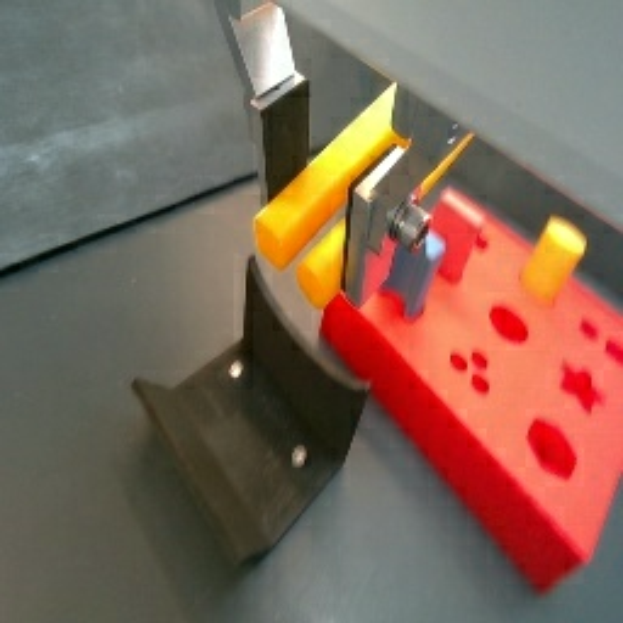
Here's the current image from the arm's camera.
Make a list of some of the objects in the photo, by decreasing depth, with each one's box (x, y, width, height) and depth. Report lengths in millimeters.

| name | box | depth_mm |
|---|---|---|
| red block | [431, 187, 51, 95] | 338 |
| black metal bracket | [134, 258, 233, 304] | 293 |
| red shape sorting board | [321, 212, 302, 377] | 290 |

